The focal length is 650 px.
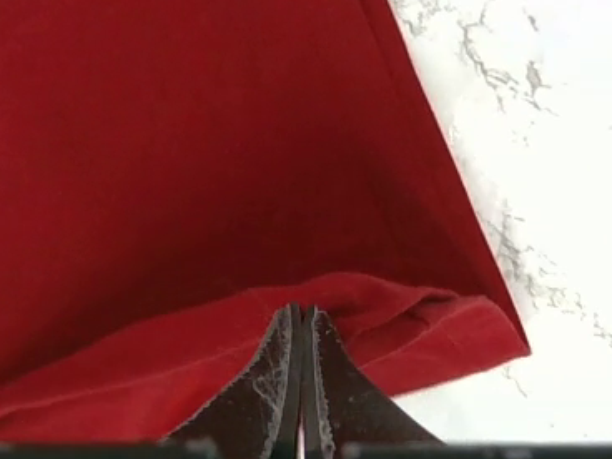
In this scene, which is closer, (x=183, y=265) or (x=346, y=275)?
(x=346, y=275)

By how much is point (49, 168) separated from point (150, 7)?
0.090m

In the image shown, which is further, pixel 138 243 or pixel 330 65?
pixel 138 243

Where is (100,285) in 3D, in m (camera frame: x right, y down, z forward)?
(-0.100, 0.027, 0.316)

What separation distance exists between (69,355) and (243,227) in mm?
114

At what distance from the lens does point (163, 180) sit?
300mm

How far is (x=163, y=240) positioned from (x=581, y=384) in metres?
0.202

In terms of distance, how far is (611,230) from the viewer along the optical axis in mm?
274

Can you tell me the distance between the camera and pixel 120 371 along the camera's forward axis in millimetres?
316

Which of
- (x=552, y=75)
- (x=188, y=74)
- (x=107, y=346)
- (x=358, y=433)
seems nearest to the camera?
(x=358, y=433)

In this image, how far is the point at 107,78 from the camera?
294 mm

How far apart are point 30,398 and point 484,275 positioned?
0.752ft

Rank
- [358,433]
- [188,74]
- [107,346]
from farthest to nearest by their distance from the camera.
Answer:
[107,346] > [188,74] > [358,433]

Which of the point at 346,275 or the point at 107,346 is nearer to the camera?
the point at 346,275

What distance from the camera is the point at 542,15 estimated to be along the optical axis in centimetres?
26.1

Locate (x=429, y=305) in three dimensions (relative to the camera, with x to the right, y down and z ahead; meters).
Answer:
(0.054, 0.033, 0.281)

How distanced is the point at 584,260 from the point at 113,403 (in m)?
0.233

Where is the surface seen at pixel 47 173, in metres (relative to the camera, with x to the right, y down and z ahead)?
(-0.123, -0.026, 0.309)

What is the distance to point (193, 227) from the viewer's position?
303mm

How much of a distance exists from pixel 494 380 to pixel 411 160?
108 mm

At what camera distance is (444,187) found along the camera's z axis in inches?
11.02

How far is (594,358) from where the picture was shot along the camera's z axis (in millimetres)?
286

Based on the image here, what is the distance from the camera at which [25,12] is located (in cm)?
29.4
